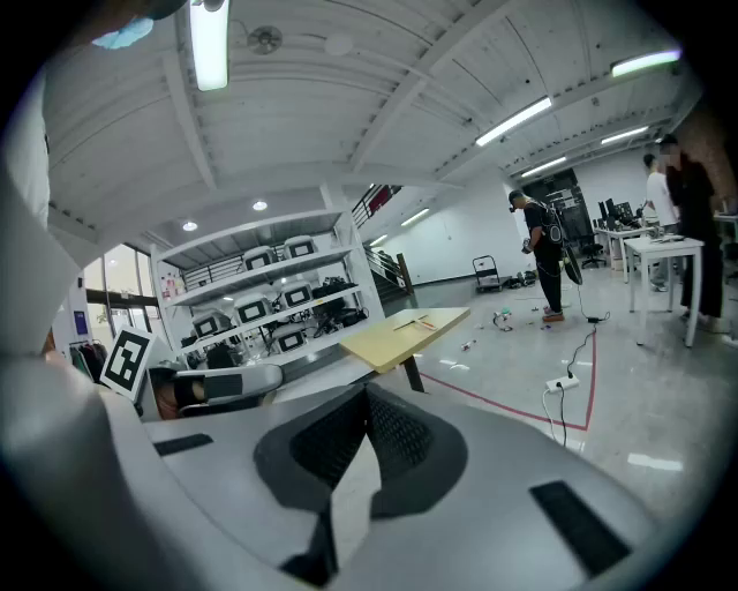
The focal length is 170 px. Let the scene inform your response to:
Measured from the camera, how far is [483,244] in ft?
12.576

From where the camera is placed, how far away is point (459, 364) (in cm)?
156.9

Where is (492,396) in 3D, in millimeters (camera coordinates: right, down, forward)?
(916, 702, 1016)

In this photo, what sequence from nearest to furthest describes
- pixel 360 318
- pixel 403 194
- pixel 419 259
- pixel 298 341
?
pixel 298 341 → pixel 360 318 → pixel 403 194 → pixel 419 259

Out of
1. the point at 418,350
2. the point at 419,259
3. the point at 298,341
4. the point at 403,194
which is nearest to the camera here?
the point at 418,350

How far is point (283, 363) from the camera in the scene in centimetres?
141.8

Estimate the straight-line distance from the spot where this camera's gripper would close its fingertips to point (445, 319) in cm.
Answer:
84.3

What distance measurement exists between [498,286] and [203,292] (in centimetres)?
469.8

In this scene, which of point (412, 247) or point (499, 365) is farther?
point (412, 247)

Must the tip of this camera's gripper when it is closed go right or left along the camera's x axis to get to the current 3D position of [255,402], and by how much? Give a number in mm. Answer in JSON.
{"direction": "left", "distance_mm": 92}

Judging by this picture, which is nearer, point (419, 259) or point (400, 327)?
point (400, 327)

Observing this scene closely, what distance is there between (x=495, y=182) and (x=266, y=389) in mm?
5077

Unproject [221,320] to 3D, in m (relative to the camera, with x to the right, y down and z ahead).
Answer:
(-1.372, 0.194, 1.378)

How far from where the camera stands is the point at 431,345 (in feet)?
7.149

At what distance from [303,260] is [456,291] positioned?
4182mm

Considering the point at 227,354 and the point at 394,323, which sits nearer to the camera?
the point at 394,323

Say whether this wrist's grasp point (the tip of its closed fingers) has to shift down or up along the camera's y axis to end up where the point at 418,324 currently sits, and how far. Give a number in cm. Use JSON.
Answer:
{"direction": "down", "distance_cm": 8.2}

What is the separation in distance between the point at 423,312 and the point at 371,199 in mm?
5496

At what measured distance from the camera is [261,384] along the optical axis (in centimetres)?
13.5

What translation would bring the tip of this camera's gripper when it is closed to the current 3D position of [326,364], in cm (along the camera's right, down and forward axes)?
(-50.9, 77.8, 205.2)

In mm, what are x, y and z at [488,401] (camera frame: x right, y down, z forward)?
(866, 722, 999)

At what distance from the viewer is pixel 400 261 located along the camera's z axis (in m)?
4.979

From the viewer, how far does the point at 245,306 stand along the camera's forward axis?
1.371 metres

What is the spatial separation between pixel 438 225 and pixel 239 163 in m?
4.868

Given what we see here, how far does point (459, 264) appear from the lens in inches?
180.58

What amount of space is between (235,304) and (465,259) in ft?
16.560

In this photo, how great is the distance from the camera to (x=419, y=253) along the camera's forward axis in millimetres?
5590
